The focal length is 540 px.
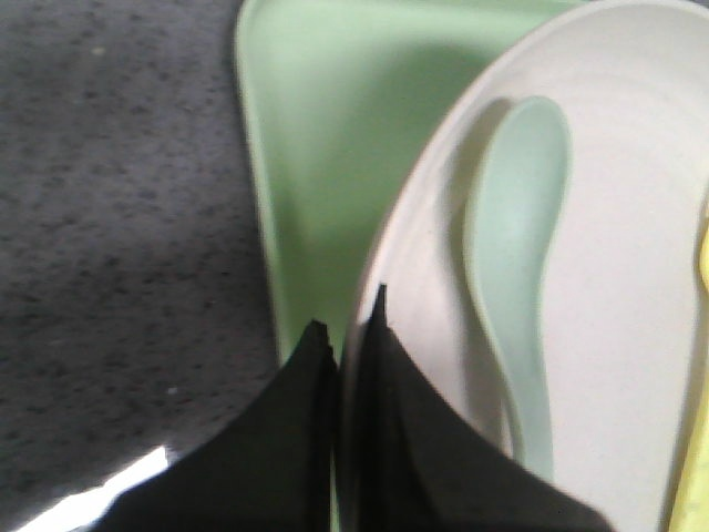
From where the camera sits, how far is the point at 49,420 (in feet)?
0.511

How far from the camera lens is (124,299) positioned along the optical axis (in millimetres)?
170

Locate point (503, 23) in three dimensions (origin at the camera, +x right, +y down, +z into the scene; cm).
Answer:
(7.3, -10.7, 26.9)

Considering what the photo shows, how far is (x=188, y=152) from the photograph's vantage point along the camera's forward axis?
0.610ft

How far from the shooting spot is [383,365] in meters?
0.099

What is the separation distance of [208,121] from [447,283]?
10.0 cm

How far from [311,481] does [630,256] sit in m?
0.178

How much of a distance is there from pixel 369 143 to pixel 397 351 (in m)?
0.133

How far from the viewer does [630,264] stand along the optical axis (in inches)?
8.14

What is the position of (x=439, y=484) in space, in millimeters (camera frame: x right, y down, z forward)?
(10, 29, 64)

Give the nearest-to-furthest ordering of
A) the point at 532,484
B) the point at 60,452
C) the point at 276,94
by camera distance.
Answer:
the point at 532,484
the point at 60,452
the point at 276,94

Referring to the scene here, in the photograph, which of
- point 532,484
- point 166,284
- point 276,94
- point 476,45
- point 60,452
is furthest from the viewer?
point 476,45

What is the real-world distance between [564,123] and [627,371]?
99mm

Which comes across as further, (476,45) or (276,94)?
(476,45)

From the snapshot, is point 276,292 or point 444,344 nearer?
point 444,344

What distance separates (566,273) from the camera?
19.4 cm

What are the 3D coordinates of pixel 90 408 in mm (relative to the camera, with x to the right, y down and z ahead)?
(-78, 49, 161)

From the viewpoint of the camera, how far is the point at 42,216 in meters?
0.162

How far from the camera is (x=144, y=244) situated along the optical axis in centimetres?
17.5

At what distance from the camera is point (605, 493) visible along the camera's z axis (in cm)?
20.6

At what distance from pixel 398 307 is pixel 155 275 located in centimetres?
8.0

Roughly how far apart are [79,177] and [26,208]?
1.7cm

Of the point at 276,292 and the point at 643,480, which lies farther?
the point at 643,480
